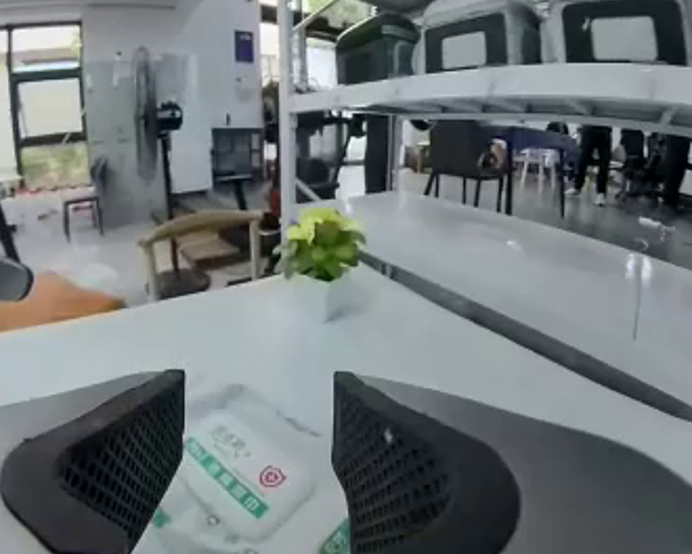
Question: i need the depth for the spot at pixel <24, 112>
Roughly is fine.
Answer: The depth is 204 cm.

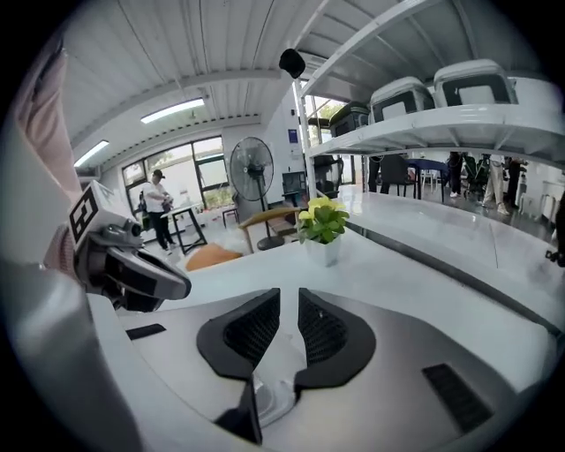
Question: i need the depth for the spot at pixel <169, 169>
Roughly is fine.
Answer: The depth is 296 cm.

